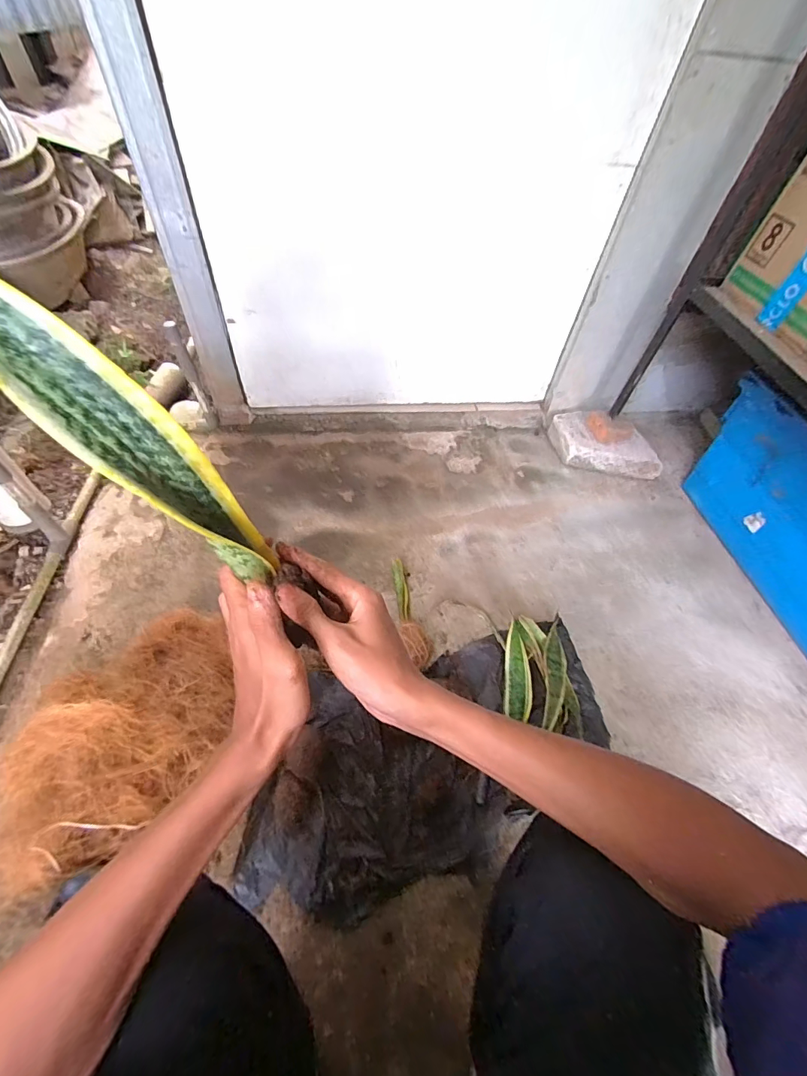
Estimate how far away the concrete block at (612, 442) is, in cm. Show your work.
Endpoints: (547, 437), (660, 460)
Actual span ~ 30.3 cm
Apparent span = sqrt((660 - 547)**2 + (460 - 437)**2) = 115 px
Focal length ~ 430 px
Depth = focal length * actual span / apparent span = 430 * 30.3 / 115 = 113.3 cm
